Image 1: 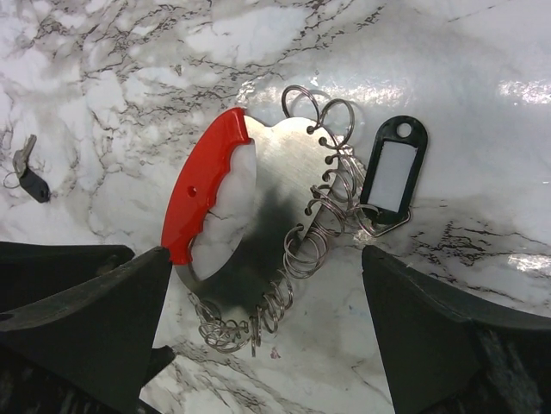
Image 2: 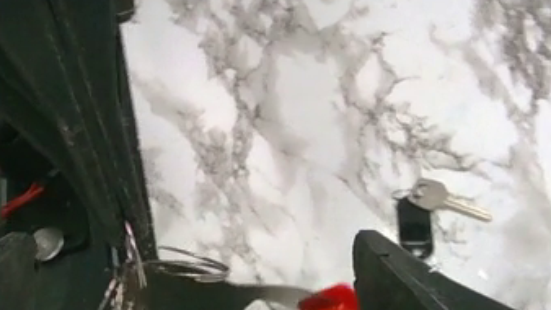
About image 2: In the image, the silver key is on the right.
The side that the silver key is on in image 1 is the left.
